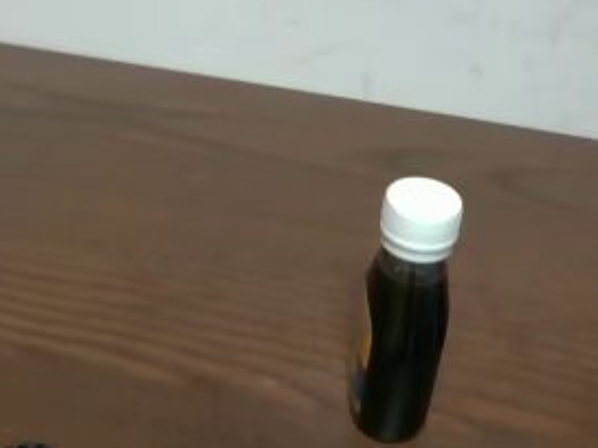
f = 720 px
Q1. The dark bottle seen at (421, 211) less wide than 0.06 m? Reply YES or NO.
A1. YES

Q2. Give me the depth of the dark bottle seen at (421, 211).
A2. about 10.2 in

